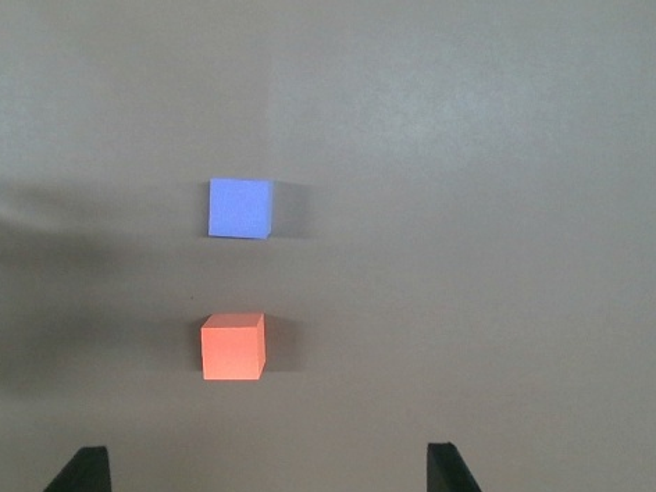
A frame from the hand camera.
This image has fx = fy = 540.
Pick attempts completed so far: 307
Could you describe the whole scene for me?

Two small blocks, one blue and one orange, sit apart on a plain grey surface. Two dark gripper fingers poke in at the bottom edge, with nothing held between them. Soft shadows fall around the blocks and across the left side.

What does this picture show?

It shows a blue block and an orange block on a grey surface, seen from above with the tips of an open gripper in view.

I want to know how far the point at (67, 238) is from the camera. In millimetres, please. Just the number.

631

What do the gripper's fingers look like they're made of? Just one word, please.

Plastic

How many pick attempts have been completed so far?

So far, 307 pick attempts have been completed.

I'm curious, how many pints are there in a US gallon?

There are 8 US pints in a US gallon.

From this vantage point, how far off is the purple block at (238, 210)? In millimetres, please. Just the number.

563

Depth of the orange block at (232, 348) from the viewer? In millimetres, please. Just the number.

586

